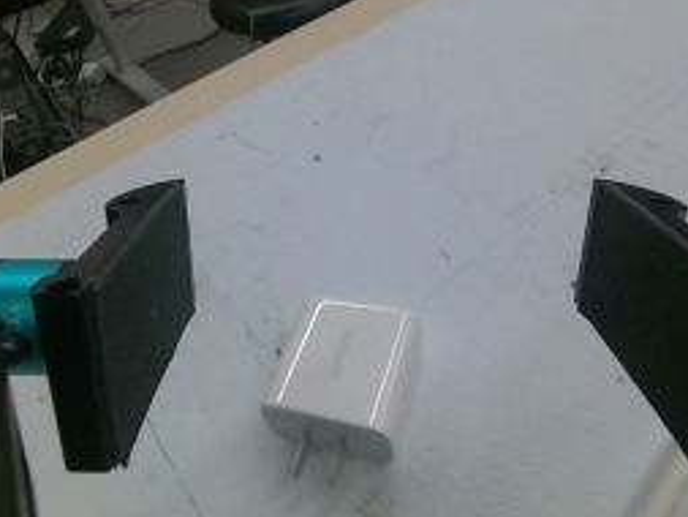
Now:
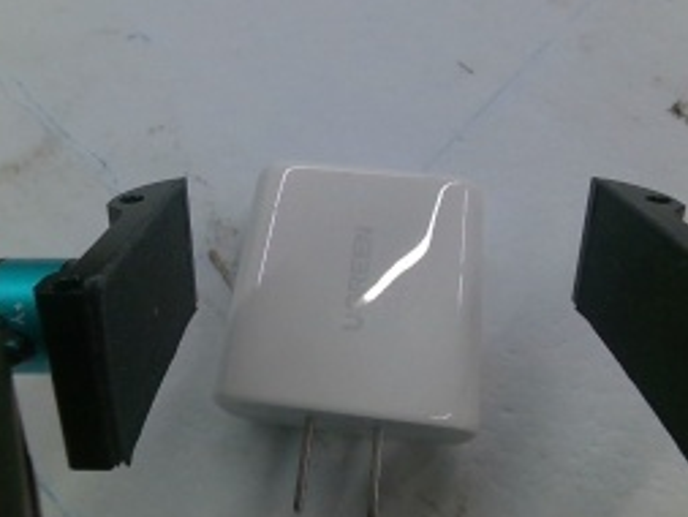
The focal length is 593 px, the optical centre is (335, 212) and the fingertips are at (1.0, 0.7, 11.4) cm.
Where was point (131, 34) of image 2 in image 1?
[253, 225]
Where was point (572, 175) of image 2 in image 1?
[498, 320]
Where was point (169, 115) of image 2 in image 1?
[267, 272]
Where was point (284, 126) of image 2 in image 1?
[330, 282]
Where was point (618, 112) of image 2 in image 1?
[536, 284]
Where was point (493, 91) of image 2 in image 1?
[459, 268]
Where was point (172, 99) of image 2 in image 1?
[270, 263]
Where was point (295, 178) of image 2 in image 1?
[325, 308]
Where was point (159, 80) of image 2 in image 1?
[265, 252]
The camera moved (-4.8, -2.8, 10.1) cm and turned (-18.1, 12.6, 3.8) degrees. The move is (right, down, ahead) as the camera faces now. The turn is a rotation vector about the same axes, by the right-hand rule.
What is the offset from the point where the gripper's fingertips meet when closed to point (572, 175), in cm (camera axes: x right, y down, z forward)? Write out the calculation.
In image 1: (498, 320)
Lens distortion: small
Corrected for the turn = (498, 320) rotated by (18.1, -12.6, -3.8) degrees = (363, 124)
Shift in x = 363 - 572 = -209 px
Pixels from centre = 363 - 335 = 28 px
Depth = (focal length * move right - pixels from centre * move ahead) / shift = (593 * (-4.8) - 28 * 10.1) / (-209) = (-2846.4 - 282.8) / (-209) = -3129.2 / (-209) = 15.0 cm
Right of the camera = (x - centre x) * depth / focal length = (572 - 335) * 15.0 / 593 = 6.0 cm
Down from the camera = (y - centre y) * depth / focal length = (175 - 212) * 15.0 / 593 = -0.9 cm
From the fingertips = (right, down, depth) - fingertips = (6.0, -0.9, 15.0) - (1.0, 0.7, 11.4) = (5.0, -1.6, 3.6) cm
Would closing now pinch that exact spot? no
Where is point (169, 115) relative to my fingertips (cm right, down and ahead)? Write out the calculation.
In image 1: (267, 272)
Lens distortion: small
Corrected for the turn = (267, 272) rotated by (18.1, -12.6, -3.8) degrees = (124, 89)
Shift in x = 124 - 169 = -45 px
Pixels from centre = 124 - 335 = -211 px
Depth = (focal length * move right - pixels from centre * move ahead) / shift = (593 * (-4.8) - (-211) * 10.1) / (-45) = (-2846.4 - (-2131.1)) / (-45) = -715.3 / (-45) = 15.9 cm
Right of the camera = (x - centre x) * depth / focal length = (169 - 335) * 15.9 / 593 = -4.5 cm
Down from the camera = (y - centre y) * depth / focal length = (115 - 212) * 15.9 / 593 = -2.6 cm
From the fingertips = (right, down, depth) - fingertips = (-4.5, -2.6, 15.9) - (1.0, 0.7, 11.4) = (-5.5, -3.3, 4.5) cm
Would closing now pinch that exact spot? no
